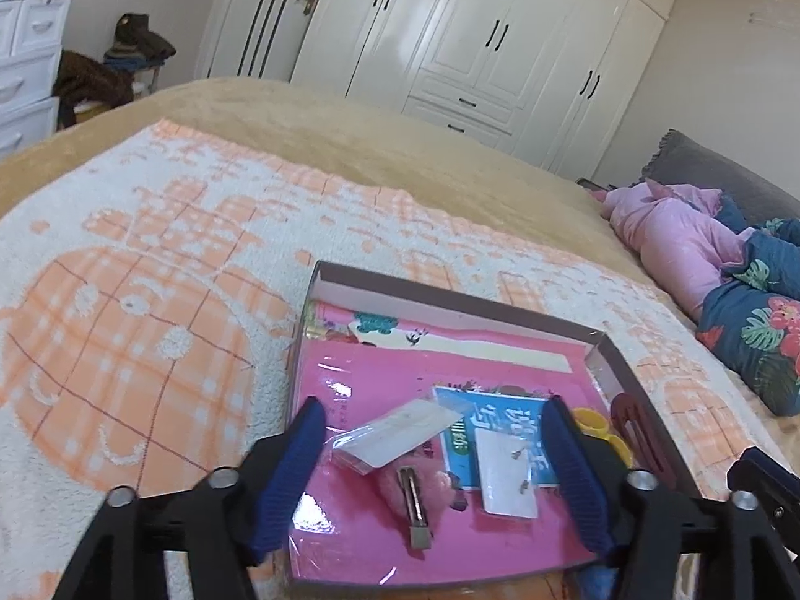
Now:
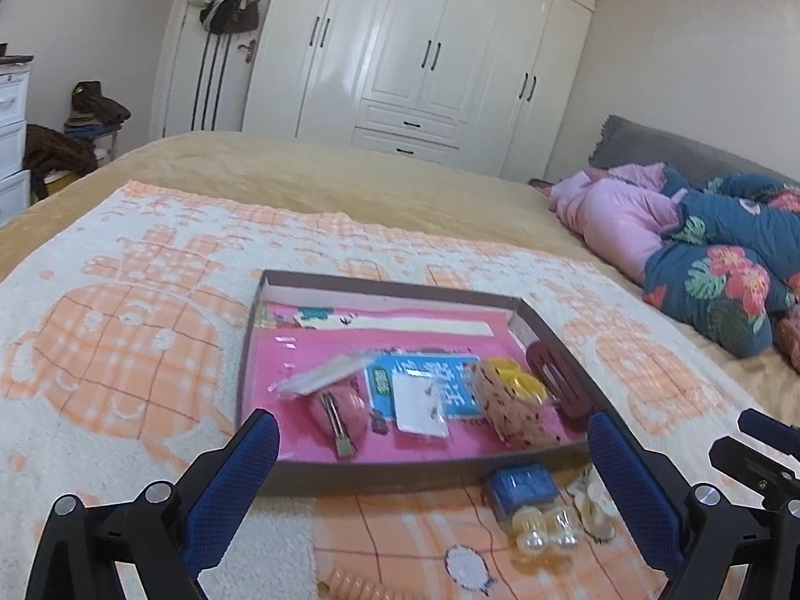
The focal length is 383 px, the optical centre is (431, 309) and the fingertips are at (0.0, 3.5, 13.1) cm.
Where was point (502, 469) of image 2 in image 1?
[595, 564]
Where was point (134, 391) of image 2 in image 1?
[130, 419]
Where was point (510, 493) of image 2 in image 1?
[599, 591]
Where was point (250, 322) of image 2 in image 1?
[298, 330]
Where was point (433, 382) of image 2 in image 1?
[522, 442]
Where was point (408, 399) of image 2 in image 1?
[493, 466]
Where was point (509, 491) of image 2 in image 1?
[598, 589]
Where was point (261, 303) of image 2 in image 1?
[309, 302]
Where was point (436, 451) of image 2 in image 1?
[521, 534]
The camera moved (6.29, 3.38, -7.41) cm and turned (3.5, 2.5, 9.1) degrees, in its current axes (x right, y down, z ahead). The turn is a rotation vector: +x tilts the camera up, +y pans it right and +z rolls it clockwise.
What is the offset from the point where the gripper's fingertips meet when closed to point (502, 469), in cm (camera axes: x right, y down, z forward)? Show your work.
Match in image 1: (595, 564)
Lens distortion: too large to triangulate
Estimated depth ≈ 23.8 cm
Right of the camera ≈ 4.8 cm
Down from the camera ≈ 10.7 cm
From the fingertips = (right, down, depth) − fingertips = (4.8, 10.7, 23.8) − (0.0, 3.5, 13.1) = (4.8, 7.2, 10.7) cm
Would the fingertips close on that exact spot? no
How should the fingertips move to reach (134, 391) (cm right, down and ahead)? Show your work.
Match in image 1: (130, 419)
Lens distortion: too large to triangulate
Estimated depth ≈ 21.5 cm
Right of the camera ≈ -22.0 cm
Down from the camera ≈ 6.0 cm
From the fingertips = (right, down, depth) − fingertips = (-22.0, 6.0, 21.5) − (0.0, 3.5, 13.1) = (-22.0, 2.5, 8.4) cm
Would the fingertips close on that exact spot? no
